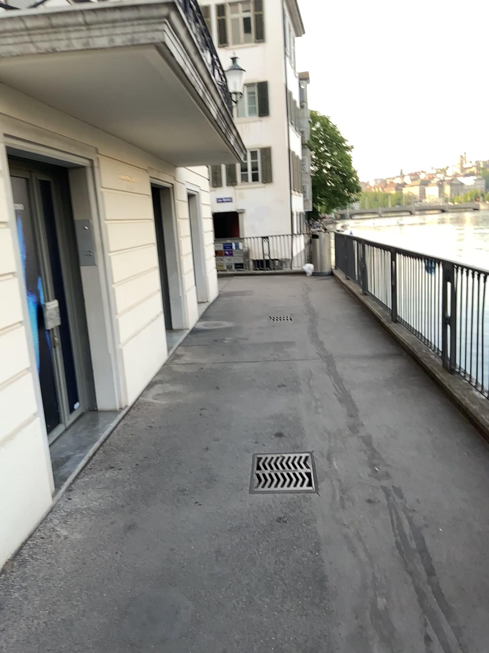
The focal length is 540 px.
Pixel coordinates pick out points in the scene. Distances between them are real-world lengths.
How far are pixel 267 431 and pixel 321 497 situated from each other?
1.09 m

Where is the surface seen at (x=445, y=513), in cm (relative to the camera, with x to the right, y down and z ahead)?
(107, 101, 291)

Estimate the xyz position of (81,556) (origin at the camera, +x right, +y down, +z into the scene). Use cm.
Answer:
(-82, 116, 272)

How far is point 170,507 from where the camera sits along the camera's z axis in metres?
3.15

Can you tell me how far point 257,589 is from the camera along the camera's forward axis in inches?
95.2

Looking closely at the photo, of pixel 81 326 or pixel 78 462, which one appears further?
pixel 81 326

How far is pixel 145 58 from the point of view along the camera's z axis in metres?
2.74

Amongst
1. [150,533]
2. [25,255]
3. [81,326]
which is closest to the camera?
[150,533]

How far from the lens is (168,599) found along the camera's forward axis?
2.38 metres

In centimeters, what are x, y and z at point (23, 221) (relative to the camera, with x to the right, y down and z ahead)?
(-131, -60, 319)

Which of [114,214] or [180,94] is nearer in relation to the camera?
[180,94]

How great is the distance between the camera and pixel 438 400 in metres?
4.59

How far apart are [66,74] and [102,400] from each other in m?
2.78

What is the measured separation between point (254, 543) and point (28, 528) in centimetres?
123

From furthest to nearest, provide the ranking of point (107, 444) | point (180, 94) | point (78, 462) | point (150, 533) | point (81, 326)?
1. point (81, 326)
2. point (107, 444)
3. point (78, 462)
4. point (180, 94)
5. point (150, 533)

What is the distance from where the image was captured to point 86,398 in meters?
4.70

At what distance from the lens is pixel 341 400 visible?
474 cm

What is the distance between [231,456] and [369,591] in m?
1.60

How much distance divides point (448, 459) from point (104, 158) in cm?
355

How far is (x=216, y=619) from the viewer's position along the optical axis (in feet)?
7.37

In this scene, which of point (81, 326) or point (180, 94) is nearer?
point (180, 94)

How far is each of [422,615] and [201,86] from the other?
127 inches

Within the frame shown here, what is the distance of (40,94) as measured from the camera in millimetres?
3236
